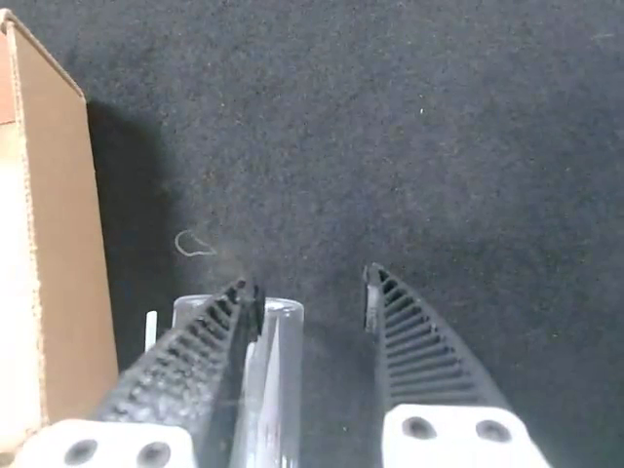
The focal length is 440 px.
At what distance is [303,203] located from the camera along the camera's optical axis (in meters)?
0.17

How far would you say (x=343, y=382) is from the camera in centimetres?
15.7

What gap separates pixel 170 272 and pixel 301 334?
5.6 cm

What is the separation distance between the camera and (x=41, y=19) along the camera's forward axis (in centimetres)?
20.2

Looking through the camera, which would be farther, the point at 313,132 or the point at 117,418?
the point at 313,132

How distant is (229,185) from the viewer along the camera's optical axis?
177 millimetres

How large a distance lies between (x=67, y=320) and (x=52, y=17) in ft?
0.49

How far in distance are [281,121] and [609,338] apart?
14.5 cm

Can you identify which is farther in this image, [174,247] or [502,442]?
[174,247]

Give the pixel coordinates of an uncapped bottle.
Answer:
(271, 375)

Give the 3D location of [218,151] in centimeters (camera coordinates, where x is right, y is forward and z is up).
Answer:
(-3.6, 18.1, 3.1)

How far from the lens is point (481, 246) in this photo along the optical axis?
6.46 inches

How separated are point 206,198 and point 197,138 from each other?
2.6 centimetres

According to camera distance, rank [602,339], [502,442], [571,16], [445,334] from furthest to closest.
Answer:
[571,16]
[602,339]
[445,334]
[502,442]

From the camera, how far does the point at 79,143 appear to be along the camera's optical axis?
0.17 meters

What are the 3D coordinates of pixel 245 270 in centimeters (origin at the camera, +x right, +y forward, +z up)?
(-2.3, 16.9, -1.6)

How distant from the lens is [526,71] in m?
0.18

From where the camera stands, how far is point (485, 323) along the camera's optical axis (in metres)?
0.16
